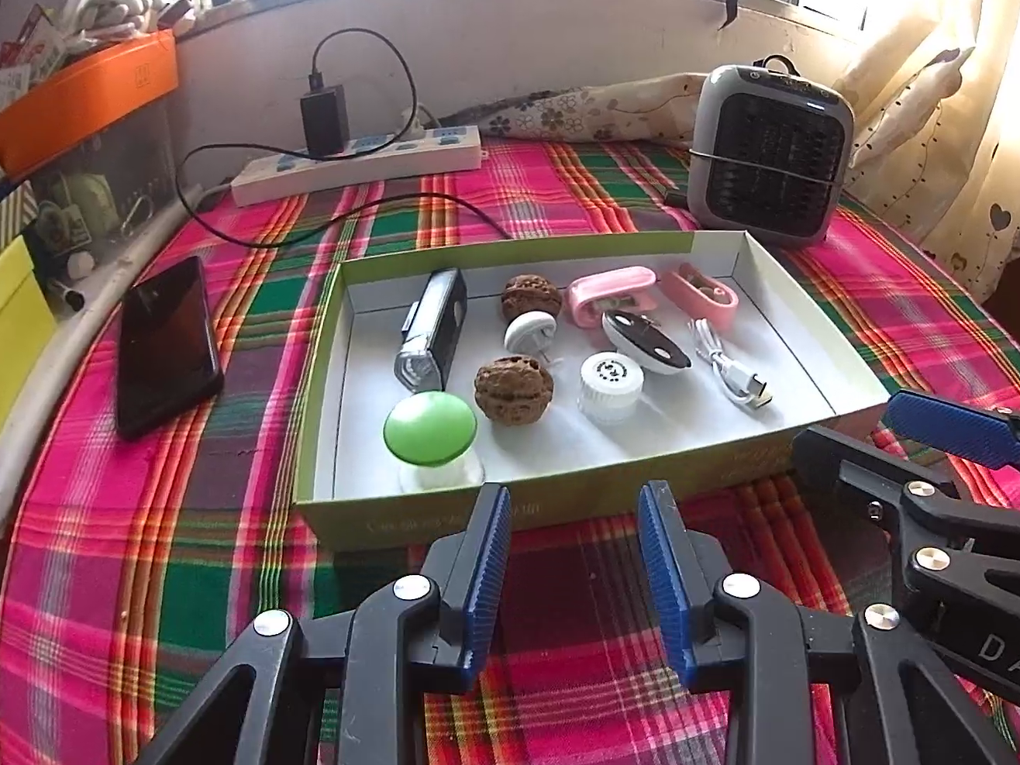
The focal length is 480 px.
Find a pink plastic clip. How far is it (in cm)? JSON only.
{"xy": [613, 291], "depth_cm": 23.8}
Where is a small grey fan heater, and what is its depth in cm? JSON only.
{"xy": [773, 136], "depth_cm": 28.4}
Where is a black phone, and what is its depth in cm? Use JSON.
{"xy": [170, 370], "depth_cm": 19.7}
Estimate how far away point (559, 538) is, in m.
0.167
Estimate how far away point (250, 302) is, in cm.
25.4
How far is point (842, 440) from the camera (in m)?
0.117
